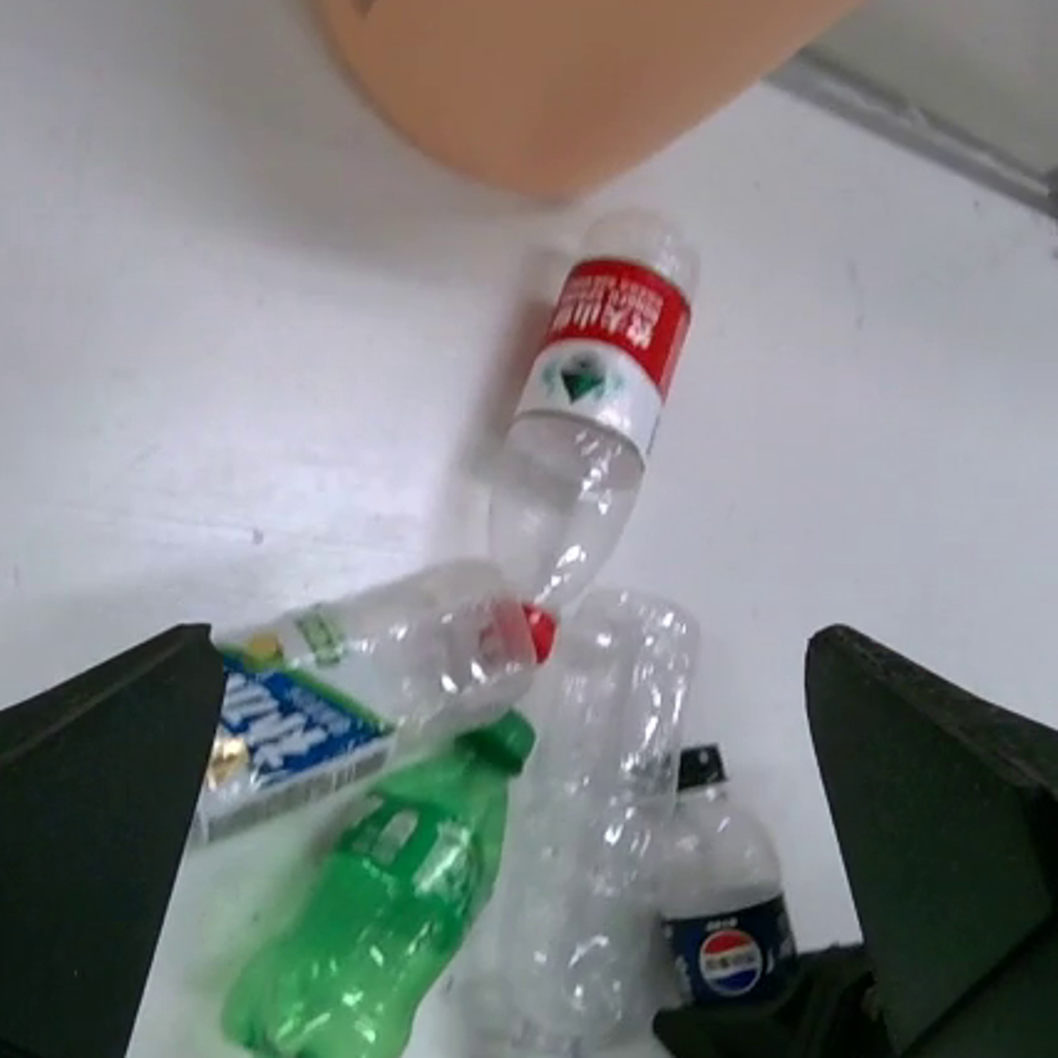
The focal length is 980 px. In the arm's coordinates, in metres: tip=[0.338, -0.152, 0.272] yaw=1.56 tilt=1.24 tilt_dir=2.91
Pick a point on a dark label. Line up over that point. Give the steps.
Dark label: pixel (731, 952)
Where the gripper would land: (165, 748)
Gap right in the picture ≈ 0.227 m
Gap up in the picture ≈ -0.082 m
Picture right, in the arm's axes = (cos(yaw), sin(yaw)) = (cos(1.56), sin(1.56)) = (0.011, 1.000)
Picture up, in the arm's axes = (-sin(yaw), cos(yaw)) = (-1.000, 0.011)
Move = gap right × picture right + gap up × picture up = 0.227 × (0.011, 1.000) + (-0.082) × (-1.000, 0.011) = (0.084, 0.226) m
Goal = tip + move = (0.338, -0.152) + (0.084, 0.226) = (0.422, 0.074) m
Length of the move = √(0.084² + 0.226²) = 0.241 m
Lined up already (within 0.02 m)? 0.241 ≥ 0.02, so no
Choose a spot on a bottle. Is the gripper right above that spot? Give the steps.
Bottle: pixel (324, 1007)
Where the gripper would land: (165, 748)
Gap right in the picture ≈ 0.049 m
Gap up in the picture ≈ -0.086 m
Picture right, in the arm's axes = (cos(yaw), sin(yaw)) = (cos(1.56), sin(1.56)) = (0.011, 1.000)
Picture up, in the arm's axes = (-sin(yaw), cos(yaw)) = (-1.000, 0.011)
Move = gap right × picture right + gap up × picture up = 0.049 × (0.011, 1.000) + (-0.086) × (-1.000, 0.011) = (0.087, 0.048) m
Goal = tip + move = (0.338, -0.152) + (0.087, 0.048) = (0.425, -0.104) m
Length of the move = √(0.087² + 0.048²) = 0.099 m
Lined up (within 0.02 m)? 0.099 ≥ 0.02, so no
